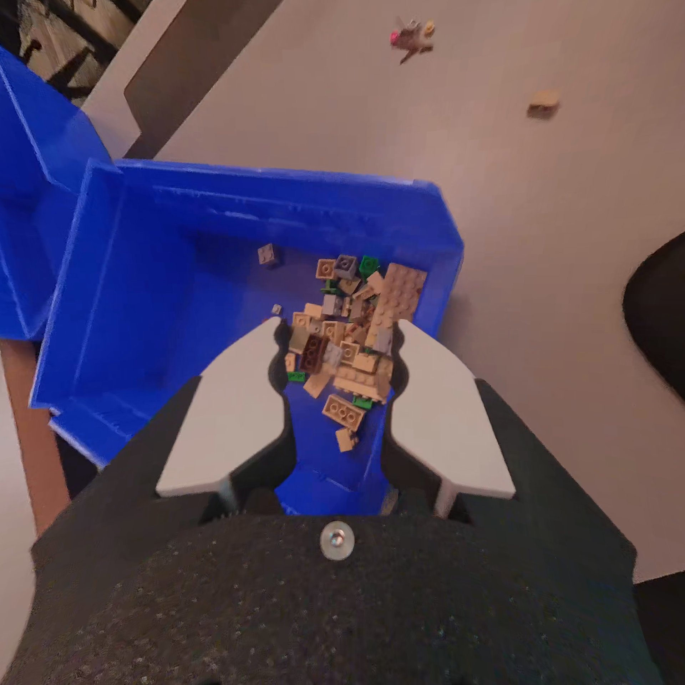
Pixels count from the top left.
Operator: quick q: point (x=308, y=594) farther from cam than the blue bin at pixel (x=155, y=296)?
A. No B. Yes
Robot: A
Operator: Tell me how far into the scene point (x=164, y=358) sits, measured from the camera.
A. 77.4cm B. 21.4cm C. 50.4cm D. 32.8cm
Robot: D
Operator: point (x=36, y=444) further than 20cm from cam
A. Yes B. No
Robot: A
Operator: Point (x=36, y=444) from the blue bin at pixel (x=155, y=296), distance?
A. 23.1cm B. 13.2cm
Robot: A
